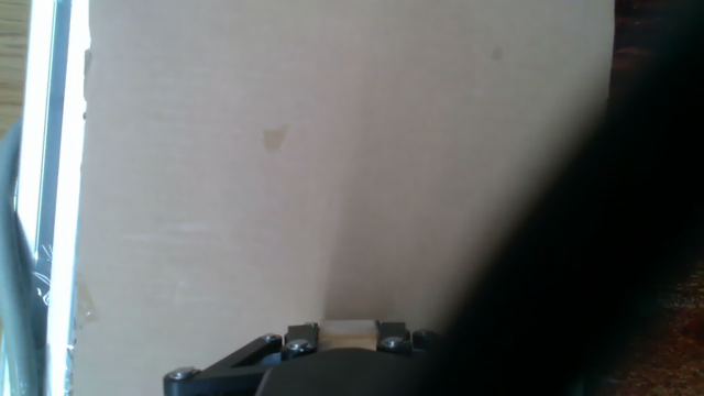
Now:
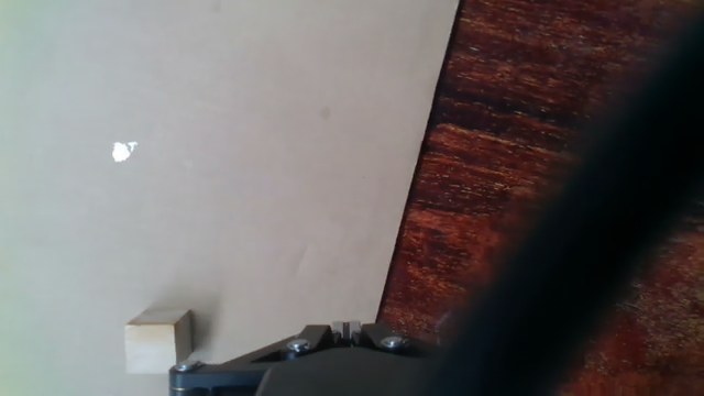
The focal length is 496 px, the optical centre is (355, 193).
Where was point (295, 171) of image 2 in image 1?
[472, 127]
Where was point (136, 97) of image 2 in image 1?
[281, 74]
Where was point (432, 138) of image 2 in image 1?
[615, 65]
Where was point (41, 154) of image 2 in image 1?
[179, 159]
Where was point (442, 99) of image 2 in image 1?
[620, 20]
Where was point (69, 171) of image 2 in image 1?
[215, 172]
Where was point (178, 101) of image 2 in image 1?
[329, 71]
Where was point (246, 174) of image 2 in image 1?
[417, 141]
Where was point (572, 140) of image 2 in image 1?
out of view
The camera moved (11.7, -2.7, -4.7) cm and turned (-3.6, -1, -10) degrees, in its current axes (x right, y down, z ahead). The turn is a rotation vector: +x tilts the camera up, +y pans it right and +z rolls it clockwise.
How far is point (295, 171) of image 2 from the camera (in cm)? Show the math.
Same point in image 1: (472, 127)
Lens distortion: small
Corrected for the turn = (472, 127) rotated by (3.6, 1, 10) degrees = (495, 117)
Parallax in x = 495 - 295 = 200 px
Pixels from centre = 495 - 355 = 140 px
Depth = (focal length · move right - pixels from centre · move ahead) / parallax = (496 · 11.7 - 140 · (-4.7)) / 200 = (5803.2 - (-658)) / 200 = 6461.2 / 200 = 32.3 cm
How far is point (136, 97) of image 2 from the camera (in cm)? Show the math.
Same point in image 1: (281, 74)
Lens distortion: small
Corrected for the turn = (281, 74) rotated by (3.6, 1, 10) degrees = (313, 30)
Parallax in x = 313 - 136 = 177 px
Pixels from centre = 313 - 355 = -42 px
Depth = (focal length · move right - pixels from centre · move ahead) / parallax = (496 · 11.7 - (-42) · (-4.7)) / 177 = (5803.2 - 197.4) / 177 = 5605.8 / 177 = 31.7 cm
